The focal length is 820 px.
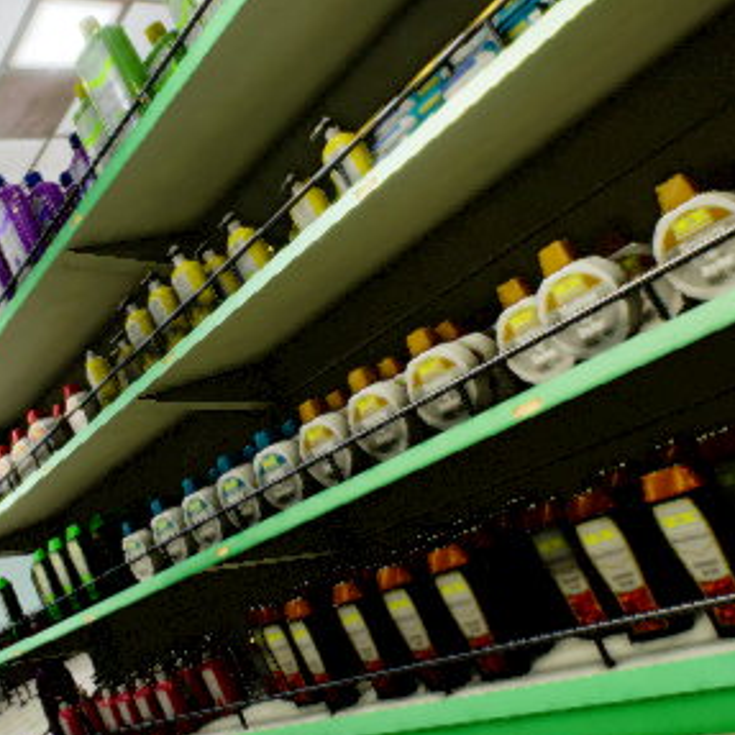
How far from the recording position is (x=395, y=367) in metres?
2.26

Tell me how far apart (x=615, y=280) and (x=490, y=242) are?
76 centimetres

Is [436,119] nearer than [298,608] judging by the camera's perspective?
Yes

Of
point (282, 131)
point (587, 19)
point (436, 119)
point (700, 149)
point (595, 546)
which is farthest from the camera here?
point (282, 131)

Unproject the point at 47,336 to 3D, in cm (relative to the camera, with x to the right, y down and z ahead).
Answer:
(-141, -13, 340)

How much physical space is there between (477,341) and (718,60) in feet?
2.65

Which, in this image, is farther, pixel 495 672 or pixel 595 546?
pixel 495 672

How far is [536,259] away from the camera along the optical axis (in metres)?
2.37

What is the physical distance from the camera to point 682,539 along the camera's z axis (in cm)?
175

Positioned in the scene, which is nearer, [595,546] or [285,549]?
[595,546]

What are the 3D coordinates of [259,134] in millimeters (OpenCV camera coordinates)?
(-370, -764, 2689)

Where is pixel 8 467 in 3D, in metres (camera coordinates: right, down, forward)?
(-1.63, 0.46, 3.48)

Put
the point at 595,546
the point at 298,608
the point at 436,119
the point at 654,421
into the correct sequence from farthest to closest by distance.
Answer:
1. the point at 298,608
2. the point at 654,421
3. the point at 595,546
4. the point at 436,119

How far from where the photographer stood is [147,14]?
22.3ft

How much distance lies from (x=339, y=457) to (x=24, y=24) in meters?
5.46

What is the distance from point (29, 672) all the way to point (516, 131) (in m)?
17.3

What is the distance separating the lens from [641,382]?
2278 millimetres

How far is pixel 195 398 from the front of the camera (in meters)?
2.82

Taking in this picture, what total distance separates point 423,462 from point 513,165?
862mm

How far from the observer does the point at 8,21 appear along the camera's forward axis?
5.95m

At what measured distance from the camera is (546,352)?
77.6 inches

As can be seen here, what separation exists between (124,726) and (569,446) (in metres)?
2.25

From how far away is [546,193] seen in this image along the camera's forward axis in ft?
7.59
